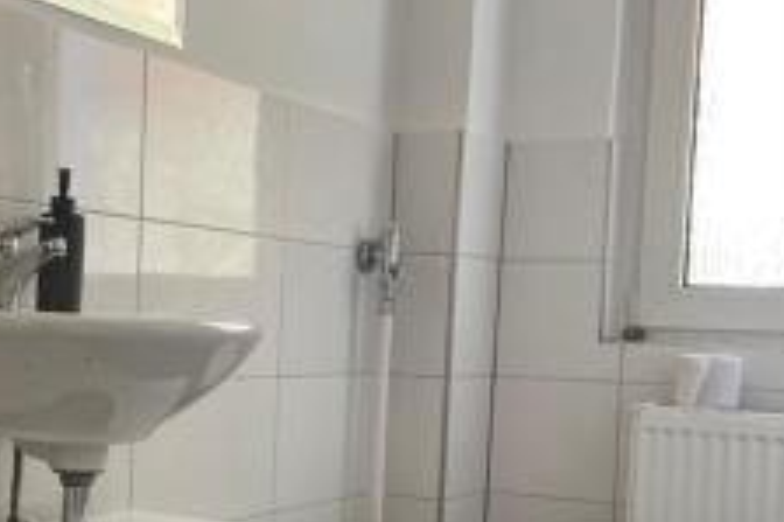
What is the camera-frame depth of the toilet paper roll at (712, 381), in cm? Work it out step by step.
Edges: (673, 381), (742, 381)
Real span across the view ≈ 13.3 cm
Span in pixels = 742 − 673 = 69 px
Focal length ≈ 1330 px
Distance from the camera = focal length × real span / span in pixels = 1330 × 13.3 / 69 = 256.4 cm
